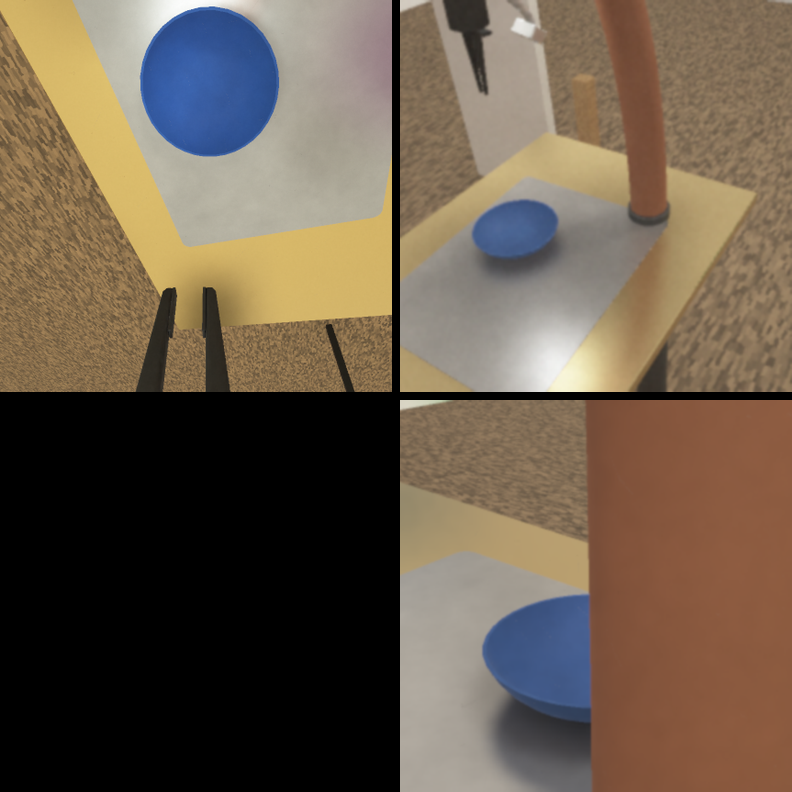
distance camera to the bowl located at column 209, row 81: 0.369 m
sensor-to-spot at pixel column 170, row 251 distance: 0.577 m
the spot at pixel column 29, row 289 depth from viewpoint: 2.158 m
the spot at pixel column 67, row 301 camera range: 2.221 m
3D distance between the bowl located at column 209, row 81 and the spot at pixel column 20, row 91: 1.232 m
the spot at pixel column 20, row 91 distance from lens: 1.248 m
